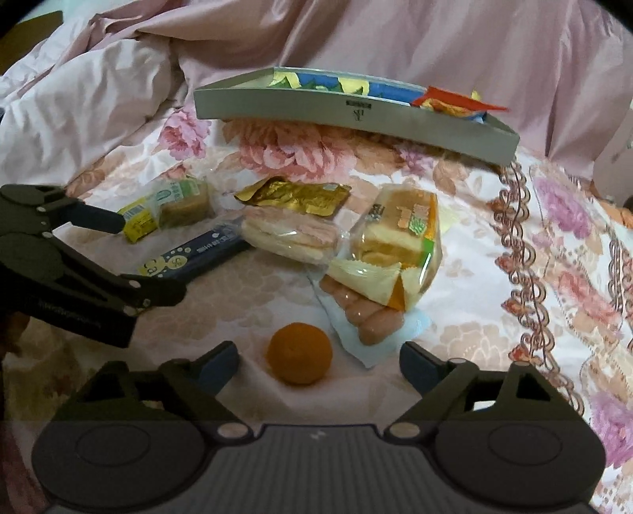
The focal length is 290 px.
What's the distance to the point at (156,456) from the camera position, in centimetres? 4.2 centimetres.
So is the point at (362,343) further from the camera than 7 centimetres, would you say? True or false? True.
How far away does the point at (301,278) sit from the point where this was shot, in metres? 0.220 metres.
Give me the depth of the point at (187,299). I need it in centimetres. 19.8 centimetres.
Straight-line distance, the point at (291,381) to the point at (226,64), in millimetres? 537 millimetres.
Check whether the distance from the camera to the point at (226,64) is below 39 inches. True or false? True.
